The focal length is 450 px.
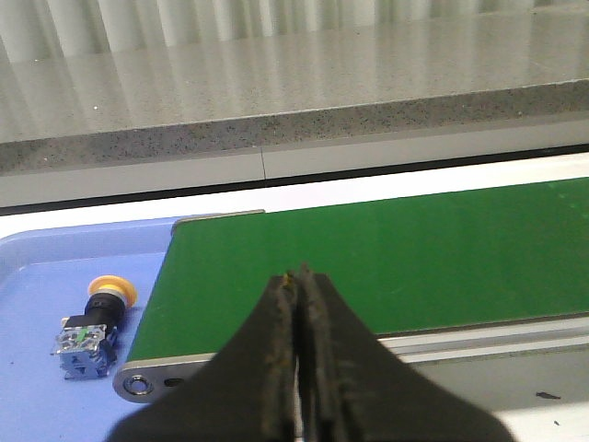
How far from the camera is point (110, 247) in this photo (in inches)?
18.00

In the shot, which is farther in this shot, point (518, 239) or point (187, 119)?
point (187, 119)

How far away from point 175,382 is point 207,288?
0.07 metres

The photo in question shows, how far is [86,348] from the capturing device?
1.033ft

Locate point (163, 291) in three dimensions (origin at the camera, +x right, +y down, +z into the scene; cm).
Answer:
(-8.8, 6.1, 30.4)

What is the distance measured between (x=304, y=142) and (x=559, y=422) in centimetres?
37.2

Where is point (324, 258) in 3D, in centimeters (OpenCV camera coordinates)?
(2.0, 4.0, 31.4)

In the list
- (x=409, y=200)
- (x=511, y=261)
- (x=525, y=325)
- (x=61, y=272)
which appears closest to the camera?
(x=525, y=325)

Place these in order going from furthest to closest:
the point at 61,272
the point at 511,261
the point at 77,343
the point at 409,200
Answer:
the point at 61,272 → the point at 409,200 → the point at 77,343 → the point at 511,261

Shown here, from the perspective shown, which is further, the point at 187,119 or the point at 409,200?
the point at 187,119

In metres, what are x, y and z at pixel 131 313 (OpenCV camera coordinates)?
(-0.138, 0.095, 0.382)

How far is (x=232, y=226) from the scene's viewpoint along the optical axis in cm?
36.3

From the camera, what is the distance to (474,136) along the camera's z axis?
0.56 m

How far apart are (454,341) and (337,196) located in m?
0.30

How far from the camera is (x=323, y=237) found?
33.7 centimetres

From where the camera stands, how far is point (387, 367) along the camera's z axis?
73 mm

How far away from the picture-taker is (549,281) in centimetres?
27.0

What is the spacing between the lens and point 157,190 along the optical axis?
1.884 feet

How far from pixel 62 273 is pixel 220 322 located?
0.25 m

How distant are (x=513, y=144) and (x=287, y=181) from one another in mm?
284

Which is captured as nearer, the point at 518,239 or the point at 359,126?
the point at 518,239

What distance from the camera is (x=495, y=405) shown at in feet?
0.88
